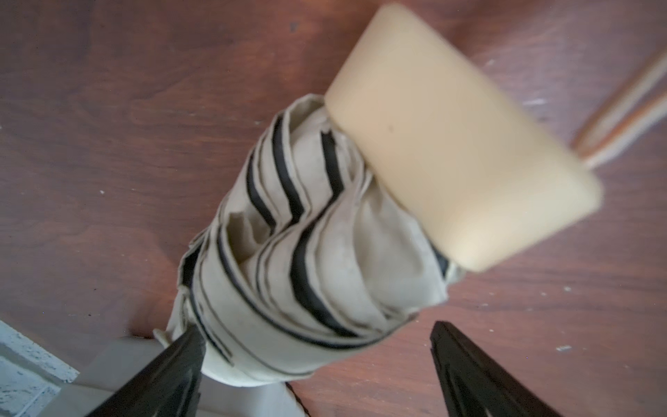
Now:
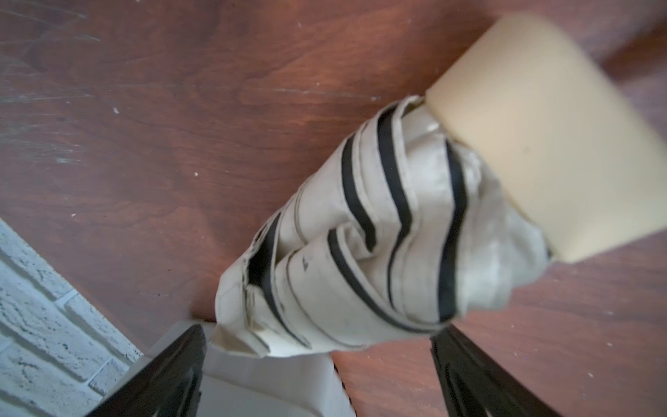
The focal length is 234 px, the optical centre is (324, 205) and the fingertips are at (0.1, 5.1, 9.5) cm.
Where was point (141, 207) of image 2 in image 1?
[50, 226]
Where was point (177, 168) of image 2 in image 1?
[80, 186]
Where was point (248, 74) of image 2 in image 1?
[133, 95]
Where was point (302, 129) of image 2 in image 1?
[198, 149]
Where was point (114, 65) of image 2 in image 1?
out of view
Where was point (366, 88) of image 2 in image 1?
[248, 113]
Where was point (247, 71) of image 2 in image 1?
[131, 91]
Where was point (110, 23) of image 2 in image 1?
out of view
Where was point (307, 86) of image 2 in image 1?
[193, 108]
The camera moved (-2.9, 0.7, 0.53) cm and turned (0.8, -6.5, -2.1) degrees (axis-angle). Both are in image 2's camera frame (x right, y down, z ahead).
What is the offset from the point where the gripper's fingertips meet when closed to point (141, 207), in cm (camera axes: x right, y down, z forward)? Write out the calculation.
Match in image 1: (50, 226)
Lens distortion: small
With the camera's turn undone = (50, 226) rotated by (-0.8, 6.5, 2.1) degrees = (105, 218)
Shift in x = 105 - 141 = -36 px
Pixels from centre = 105 - 324 = -219 px
Depth = (focal length × move right - pixels from centre × move ahead) / shift = (234 × (-2.9) - (-219) × 0.53) / (-36) = (-678.6 - (-116.07)) / (-36) = -562.53 / (-36) = 15.6 cm
Right of the camera = (x - centre x) × depth / focal length = (141 - 324) × 15.6 / 234 = -12.2 cm
Down from the camera = (y - centre y) × depth / focal length = (207 - 205) × 15.6 / 234 = 0.1 cm
From the fingertips = (right, down, depth) - fingertips = (-12.2, 0.1, 15.6) - (0.1, 5.1, 9.5) = (-12.3, -5.0, 6.1) cm
Is that point where the fingertips would close? no
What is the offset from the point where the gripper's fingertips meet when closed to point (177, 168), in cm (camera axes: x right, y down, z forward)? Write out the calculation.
Match in image 1: (80, 186)
Lens distortion: small
With the camera's turn undone = (80, 186) rotated by (-0.8, 6.5, 2.1) degrees = (131, 183)
Shift in x = 131 - 177 = -46 px
Pixels from centre = 131 - 324 = -193 px
Depth = (focal length × move right - pixels from centre × move ahead) / shift = (234 × (-2.9) - (-193) × 0.53) / (-46) = (-678.6 - (-102.29)) / (-46) = -576.31 / (-46) = 12.5 cm
Right of the camera ≈ -7.8 cm
Down from the camera ≈ -1.8 cm
From the fingertips = (right, down, depth) - fingertips = (-7.8, -1.8, 12.5) - (0.1, 5.1, 9.5) = (-7.9, -6.9, 3.0) cm
Is that point where the fingertips would close? no
